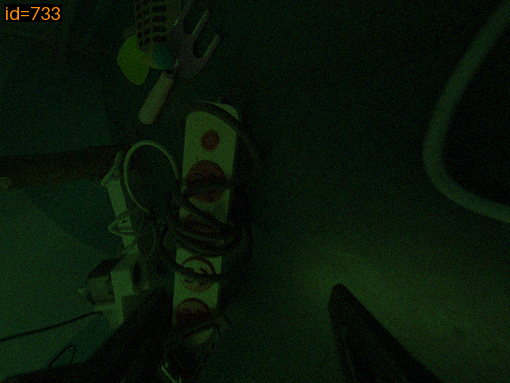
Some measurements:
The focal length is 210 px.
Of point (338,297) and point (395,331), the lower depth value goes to point (338,297).
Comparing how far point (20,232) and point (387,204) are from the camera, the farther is point (20,232).
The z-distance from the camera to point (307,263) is 7.8 inches.
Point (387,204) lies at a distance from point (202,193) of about 5.4 inches.
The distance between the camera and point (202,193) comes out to 7.3 inches.
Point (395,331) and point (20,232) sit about 28.0 inches from each other.
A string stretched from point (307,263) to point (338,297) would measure 4.7 inches.
